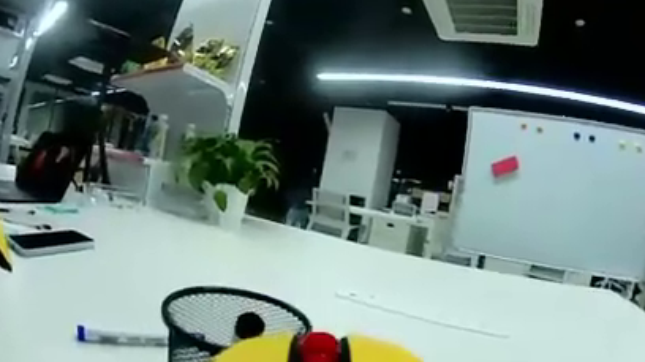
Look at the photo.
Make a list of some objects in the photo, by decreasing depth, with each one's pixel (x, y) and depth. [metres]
1. white chair: [331, 214], 3.706 m
2. white cabinet: [392, 234], 3.250 m
3. red whiteboard eraser: [505, 166], 1.183 m
4. green potted plant: [225, 168], 0.993 m
5. blue marker: [86, 335], 0.217 m

